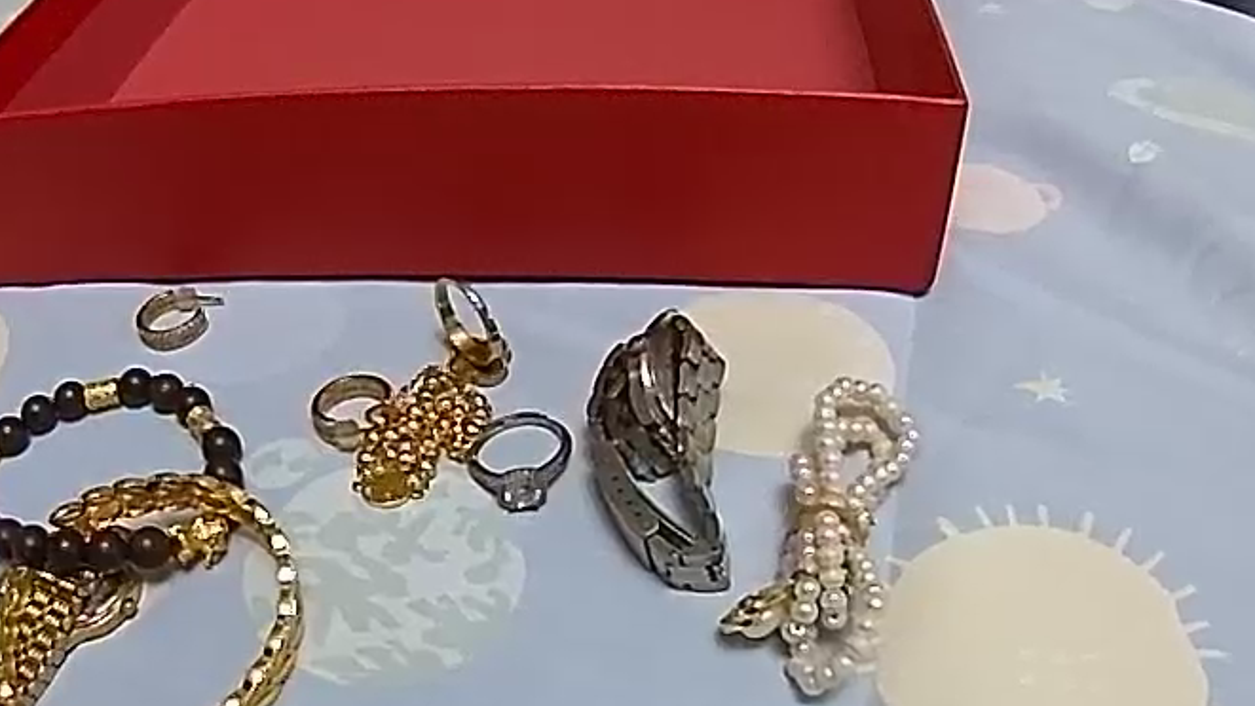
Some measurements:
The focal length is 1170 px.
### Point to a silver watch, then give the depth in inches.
[657, 452], 9 inches

